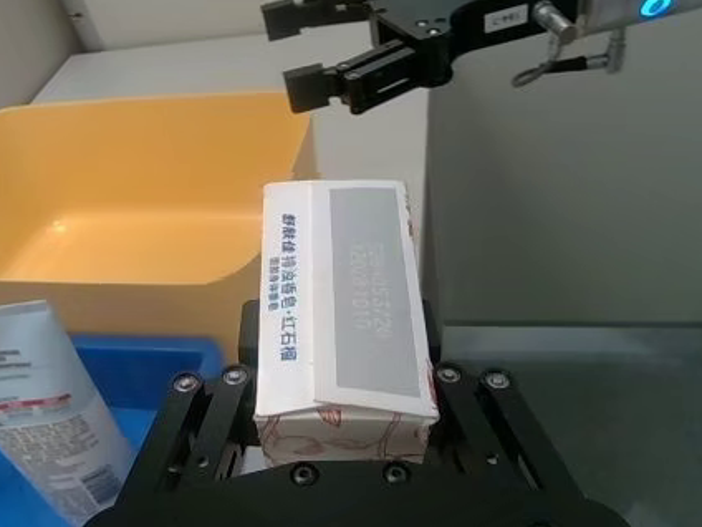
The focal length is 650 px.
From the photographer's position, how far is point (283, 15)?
0.331 m

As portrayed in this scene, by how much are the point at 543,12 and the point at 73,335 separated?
33.7 cm

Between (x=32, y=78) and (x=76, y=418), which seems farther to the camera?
(x=32, y=78)

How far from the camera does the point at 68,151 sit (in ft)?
1.836

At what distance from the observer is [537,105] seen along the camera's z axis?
1036mm

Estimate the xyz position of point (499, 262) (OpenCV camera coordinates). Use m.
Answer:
(0.293, -0.002, 1.313)

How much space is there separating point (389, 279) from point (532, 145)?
1.002 meters

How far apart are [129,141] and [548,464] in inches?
19.73

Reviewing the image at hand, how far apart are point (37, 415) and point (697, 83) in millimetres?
1020

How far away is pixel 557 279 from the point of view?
4.370 ft

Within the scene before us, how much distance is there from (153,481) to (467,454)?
6.2cm

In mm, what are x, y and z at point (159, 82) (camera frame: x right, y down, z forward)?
(-257, -244, 858)

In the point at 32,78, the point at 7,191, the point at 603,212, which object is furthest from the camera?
the point at 603,212

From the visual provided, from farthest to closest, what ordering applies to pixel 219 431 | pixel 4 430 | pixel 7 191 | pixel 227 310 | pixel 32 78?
pixel 32 78 → pixel 7 191 → pixel 227 310 → pixel 4 430 → pixel 219 431

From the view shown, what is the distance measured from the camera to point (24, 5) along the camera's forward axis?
2.772 ft

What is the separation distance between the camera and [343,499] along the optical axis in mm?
109

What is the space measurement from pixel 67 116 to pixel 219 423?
0.473 meters

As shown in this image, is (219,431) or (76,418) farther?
(76,418)

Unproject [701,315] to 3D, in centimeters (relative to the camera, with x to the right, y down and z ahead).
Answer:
(72.1, 10.7, 138.0)

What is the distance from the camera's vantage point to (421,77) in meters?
0.297

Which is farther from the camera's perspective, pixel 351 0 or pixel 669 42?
pixel 669 42

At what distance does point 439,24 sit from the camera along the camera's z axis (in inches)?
11.35

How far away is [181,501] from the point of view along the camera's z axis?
10.8 cm
